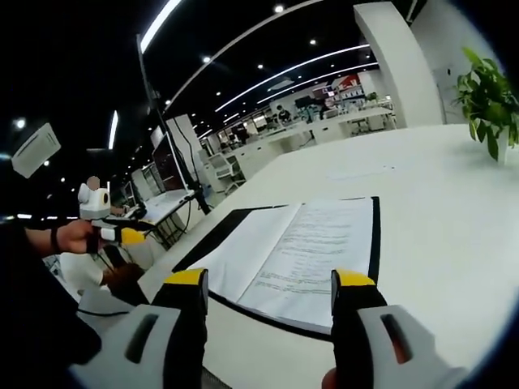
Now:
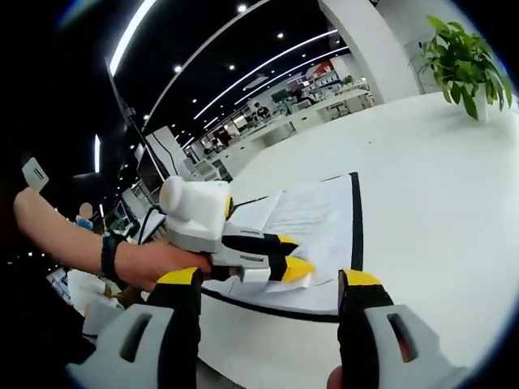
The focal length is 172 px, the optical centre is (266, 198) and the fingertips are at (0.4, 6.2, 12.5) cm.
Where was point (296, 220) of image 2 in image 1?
[315, 237]
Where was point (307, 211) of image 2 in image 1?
[327, 229]
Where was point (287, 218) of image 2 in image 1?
[305, 233]
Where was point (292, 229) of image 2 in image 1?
[310, 246]
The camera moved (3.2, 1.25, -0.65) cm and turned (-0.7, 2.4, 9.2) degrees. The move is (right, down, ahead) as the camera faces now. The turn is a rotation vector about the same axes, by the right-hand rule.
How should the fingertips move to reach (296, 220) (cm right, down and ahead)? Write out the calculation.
Match in image 1: (315, 237)
Lens distortion: too large to triangulate
Depth by eye ≈ 32.7 cm
Right of the camera ≈ 5.8 cm
Down from the camera ≈ 4.3 cm
From the fingertips = (right, down, depth) − fingertips = (5.8, 4.3, 32.7) − (0.4, 6.2, 12.5) = (5.4, -1.9, 20.2) cm
Would closing now pinch that exact spot? no
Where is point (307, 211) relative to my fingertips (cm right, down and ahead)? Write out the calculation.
Match in image 1: (327, 229)
Lens distortion: too large to triangulate
Depth by eye ≈ 33.1 cm
Right of the camera ≈ 8.2 cm
Down from the camera ≈ 2.5 cm
From the fingertips = (right, down, depth) − fingertips = (8.2, 2.5, 33.1) − (0.4, 6.2, 12.5) = (7.8, -3.7, 20.6) cm
Would closing now pinch that exact spot? no
